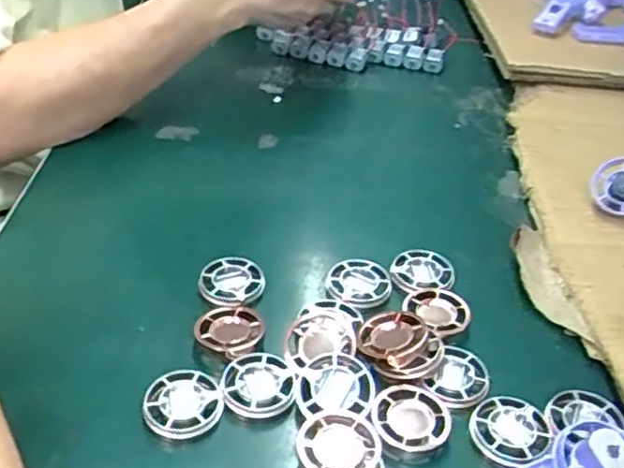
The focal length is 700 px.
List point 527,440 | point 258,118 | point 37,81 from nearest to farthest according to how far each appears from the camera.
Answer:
point 527,440 < point 37,81 < point 258,118

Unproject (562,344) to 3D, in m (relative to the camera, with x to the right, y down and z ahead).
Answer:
(0.145, 0.064, 0.409)

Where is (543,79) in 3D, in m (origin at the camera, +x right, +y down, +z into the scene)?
(0.216, -0.144, 0.655)

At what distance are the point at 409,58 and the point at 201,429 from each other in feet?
1.555

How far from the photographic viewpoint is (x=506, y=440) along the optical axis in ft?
1.141

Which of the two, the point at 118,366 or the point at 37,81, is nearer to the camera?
the point at 118,366

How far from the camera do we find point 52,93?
527 millimetres

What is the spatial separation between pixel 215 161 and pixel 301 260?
145mm

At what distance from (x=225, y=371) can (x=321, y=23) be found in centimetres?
47.4

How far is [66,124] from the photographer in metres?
0.541

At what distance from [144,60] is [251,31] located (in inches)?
8.93

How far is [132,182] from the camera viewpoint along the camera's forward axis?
20.98 inches

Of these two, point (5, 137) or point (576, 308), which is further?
point (5, 137)

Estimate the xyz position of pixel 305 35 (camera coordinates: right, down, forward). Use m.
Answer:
(-0.006, -0.207, 0.727)

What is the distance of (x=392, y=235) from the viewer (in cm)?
49.1

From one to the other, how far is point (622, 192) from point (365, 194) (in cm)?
17.9

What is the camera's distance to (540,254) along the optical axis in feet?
1.527

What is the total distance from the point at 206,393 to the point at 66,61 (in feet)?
0.986

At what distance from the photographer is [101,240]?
474 millimetres

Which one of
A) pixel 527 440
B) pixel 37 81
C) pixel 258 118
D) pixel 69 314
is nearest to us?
pixel 527 440

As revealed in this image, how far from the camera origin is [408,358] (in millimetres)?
373

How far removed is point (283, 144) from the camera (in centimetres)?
58.3

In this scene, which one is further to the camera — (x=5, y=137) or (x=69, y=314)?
(x=5, y=137)
